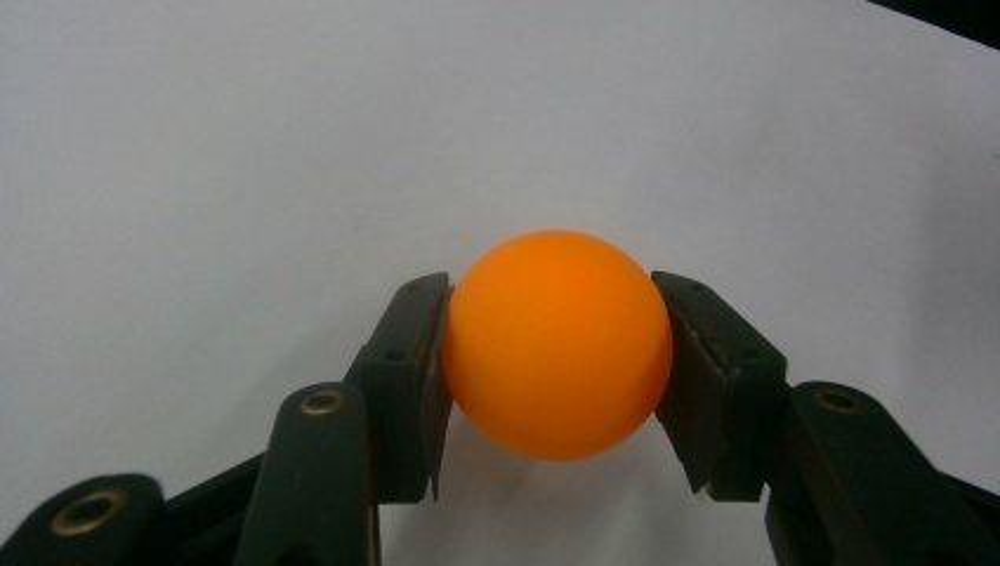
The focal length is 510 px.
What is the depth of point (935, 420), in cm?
13.5
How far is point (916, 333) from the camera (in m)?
0.150
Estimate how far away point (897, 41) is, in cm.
23.9
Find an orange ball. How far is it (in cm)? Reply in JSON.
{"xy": [557, 347], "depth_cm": 6.4}
